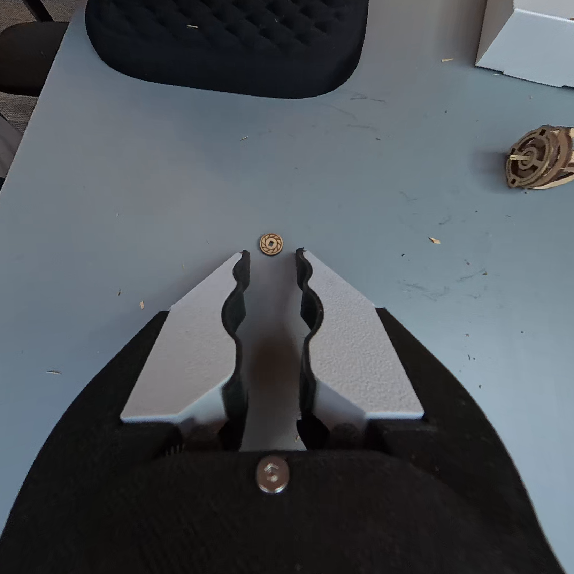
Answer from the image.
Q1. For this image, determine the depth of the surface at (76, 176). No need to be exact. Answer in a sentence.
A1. Its depth is about 0.16 metres.

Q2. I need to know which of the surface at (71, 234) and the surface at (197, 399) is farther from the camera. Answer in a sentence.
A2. The surface at (71, 234) is deeper.

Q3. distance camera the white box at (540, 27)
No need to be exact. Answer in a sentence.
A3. The depth is 0.16 metres.

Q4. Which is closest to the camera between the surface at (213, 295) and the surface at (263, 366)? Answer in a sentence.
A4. The surface at (213, 295) is the nearer one.

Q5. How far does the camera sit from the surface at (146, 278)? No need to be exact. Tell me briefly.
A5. Depth: 0.15 metres.

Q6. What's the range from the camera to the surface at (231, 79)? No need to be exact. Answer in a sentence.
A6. I'd say 0.17 metres.

